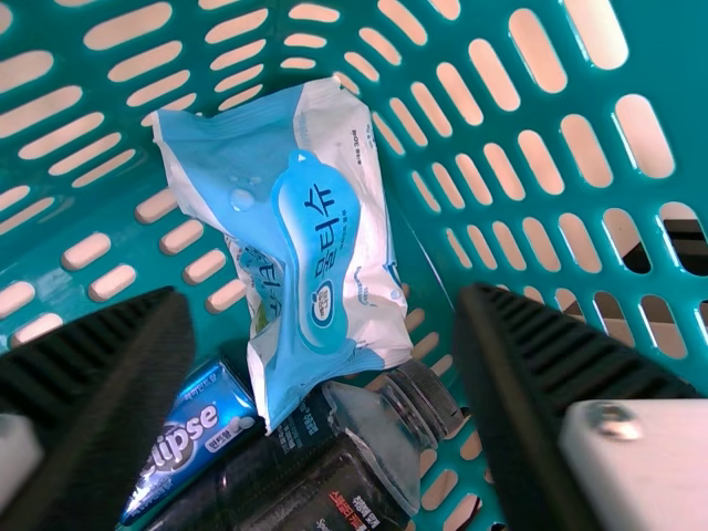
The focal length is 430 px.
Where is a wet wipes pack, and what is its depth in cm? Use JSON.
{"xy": [304, 238], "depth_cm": 17.2}
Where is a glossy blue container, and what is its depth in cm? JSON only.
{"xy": [193, 437], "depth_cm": 18.9}
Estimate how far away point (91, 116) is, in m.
0.131
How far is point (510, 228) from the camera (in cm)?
18.4
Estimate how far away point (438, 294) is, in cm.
25.2
